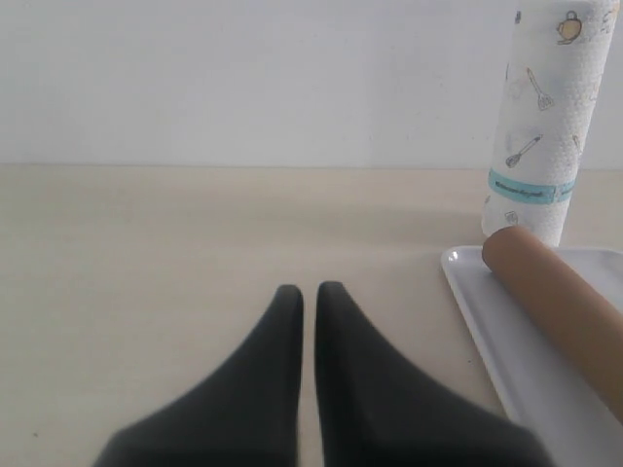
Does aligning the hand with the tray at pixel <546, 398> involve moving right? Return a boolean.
true
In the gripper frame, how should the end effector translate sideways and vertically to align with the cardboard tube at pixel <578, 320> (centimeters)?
right 19.6cm / down 12.8cm
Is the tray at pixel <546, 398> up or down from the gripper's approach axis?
down
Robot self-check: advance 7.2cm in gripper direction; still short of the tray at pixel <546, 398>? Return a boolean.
true
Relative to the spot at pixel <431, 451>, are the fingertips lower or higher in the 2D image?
higher
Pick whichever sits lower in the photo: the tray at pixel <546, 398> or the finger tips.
the tray at pixel <546, 398>
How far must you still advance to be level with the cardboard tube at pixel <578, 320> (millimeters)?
204mm
